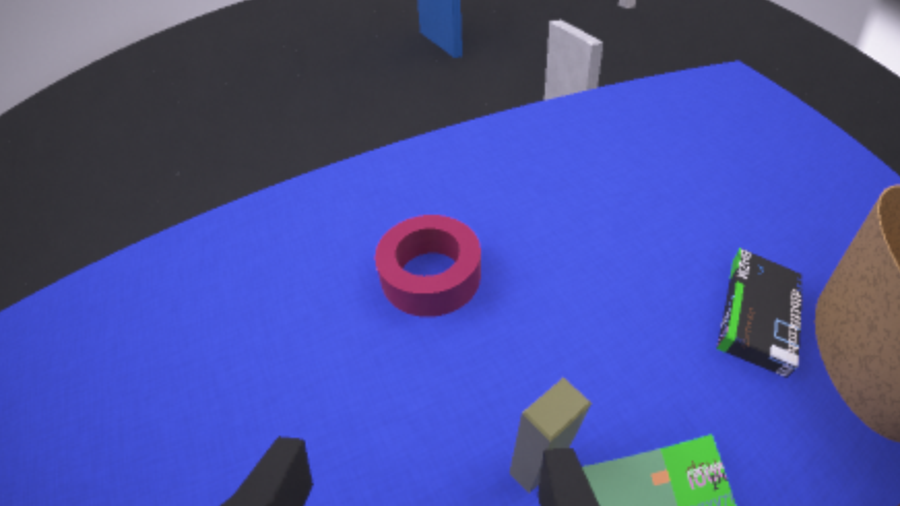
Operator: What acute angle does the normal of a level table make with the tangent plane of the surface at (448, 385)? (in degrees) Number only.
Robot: 90
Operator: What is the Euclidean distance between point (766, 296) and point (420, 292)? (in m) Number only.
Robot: 0.180
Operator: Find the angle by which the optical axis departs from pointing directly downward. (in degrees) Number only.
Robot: 42
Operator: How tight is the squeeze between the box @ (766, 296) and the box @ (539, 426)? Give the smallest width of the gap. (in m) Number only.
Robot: 0.100
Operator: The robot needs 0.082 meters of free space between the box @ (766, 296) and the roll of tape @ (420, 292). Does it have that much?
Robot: Yes
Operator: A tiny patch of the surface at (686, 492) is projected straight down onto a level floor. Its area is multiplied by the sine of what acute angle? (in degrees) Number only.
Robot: 90
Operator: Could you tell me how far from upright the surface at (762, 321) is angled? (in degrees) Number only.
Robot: 90
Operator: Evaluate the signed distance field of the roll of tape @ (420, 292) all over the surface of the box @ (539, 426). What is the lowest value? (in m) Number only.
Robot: 0.079
